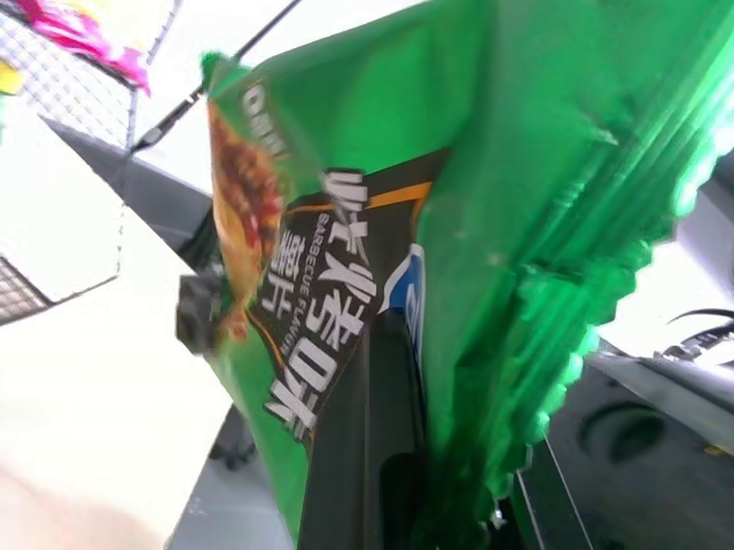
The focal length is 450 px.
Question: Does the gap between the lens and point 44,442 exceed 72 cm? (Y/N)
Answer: N

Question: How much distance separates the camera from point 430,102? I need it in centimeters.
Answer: ~8 cm

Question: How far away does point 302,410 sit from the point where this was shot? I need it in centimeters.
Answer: ~13 cm

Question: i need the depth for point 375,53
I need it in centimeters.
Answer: ~8 cm

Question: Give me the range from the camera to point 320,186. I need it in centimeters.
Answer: ~12 cm

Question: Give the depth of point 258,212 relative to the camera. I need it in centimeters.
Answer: ~15 cm

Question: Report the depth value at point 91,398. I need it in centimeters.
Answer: ~38 cm

